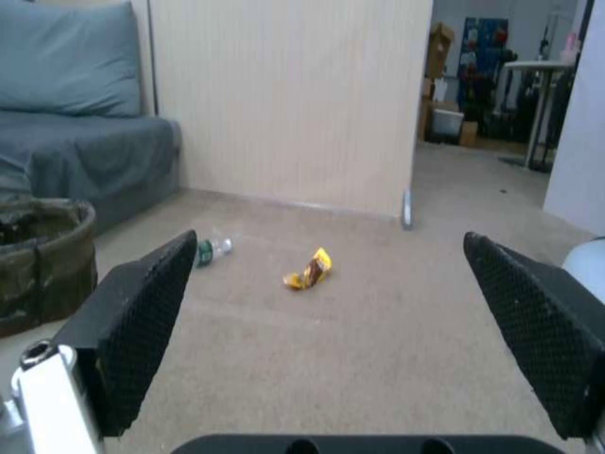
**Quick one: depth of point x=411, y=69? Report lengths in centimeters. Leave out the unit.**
144.4

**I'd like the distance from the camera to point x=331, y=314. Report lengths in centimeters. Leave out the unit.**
88.5

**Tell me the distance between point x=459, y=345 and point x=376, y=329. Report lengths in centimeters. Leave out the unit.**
21.5

